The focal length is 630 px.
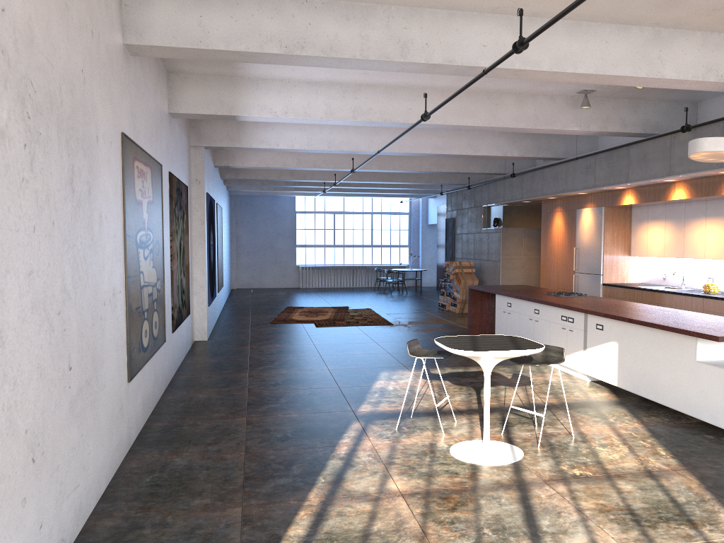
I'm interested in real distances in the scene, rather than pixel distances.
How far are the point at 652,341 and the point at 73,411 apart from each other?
5530 millimetres

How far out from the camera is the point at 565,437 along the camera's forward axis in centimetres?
576

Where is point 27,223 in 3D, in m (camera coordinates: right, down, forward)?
(-1.75, -0.30, 3.02)

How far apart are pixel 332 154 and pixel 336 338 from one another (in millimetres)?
4841

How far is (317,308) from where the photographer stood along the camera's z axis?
16.6 metres

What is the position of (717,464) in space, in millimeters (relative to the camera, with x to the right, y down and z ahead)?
(2653, 1450, 5052)

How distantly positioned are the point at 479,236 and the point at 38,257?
546 inches

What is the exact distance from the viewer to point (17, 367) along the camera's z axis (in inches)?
113

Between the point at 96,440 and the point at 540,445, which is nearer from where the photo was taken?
the point at 96,440

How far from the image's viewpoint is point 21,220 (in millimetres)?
2952

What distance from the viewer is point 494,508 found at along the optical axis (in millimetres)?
4210

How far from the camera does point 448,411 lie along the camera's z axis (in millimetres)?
6642

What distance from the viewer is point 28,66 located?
3.07 metres

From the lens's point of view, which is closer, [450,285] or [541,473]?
[541,473]

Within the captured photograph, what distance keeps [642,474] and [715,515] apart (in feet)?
2.43

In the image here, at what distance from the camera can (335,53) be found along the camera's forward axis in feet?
18.7

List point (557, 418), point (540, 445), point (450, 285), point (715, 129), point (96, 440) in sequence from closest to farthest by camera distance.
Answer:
1. point (96, 440)
2. point (540, 445)
3. point (557, 418)
4. point (715, 129)
5. point (450, 285)

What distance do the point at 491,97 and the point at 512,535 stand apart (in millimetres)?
6781

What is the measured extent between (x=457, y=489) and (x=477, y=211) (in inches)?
494

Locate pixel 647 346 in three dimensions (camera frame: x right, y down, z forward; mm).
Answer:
(2792, 663, 6739)

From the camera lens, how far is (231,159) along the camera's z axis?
1392 centimetres

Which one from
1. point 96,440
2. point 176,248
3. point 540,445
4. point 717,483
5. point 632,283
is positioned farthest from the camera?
point 632,283

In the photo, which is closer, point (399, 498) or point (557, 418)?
point (399, 498)
